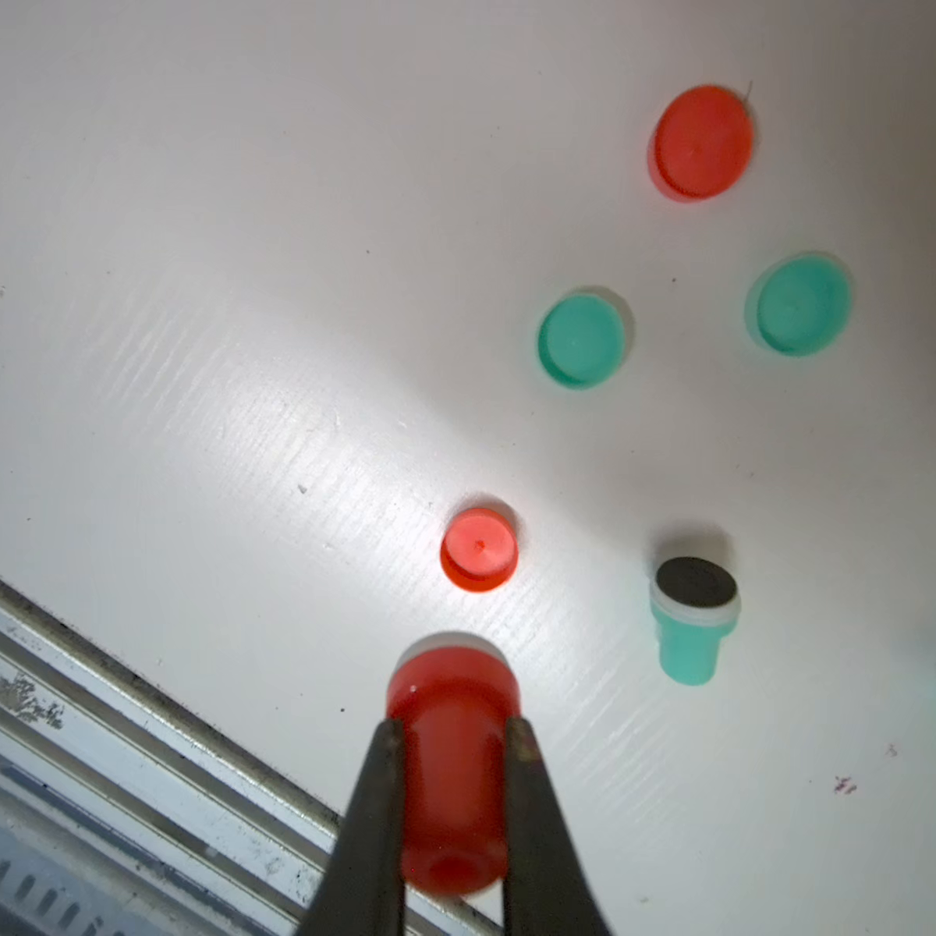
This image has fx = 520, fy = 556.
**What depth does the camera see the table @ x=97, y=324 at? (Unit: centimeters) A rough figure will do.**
17 centimeters.

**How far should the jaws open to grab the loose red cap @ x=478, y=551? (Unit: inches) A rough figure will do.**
1 inch.

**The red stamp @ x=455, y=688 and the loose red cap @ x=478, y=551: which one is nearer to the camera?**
The red stamp.

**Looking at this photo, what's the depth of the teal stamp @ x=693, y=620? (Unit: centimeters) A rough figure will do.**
16 centimeters.

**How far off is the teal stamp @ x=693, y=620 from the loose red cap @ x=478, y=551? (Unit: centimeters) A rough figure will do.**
7 centimeters.

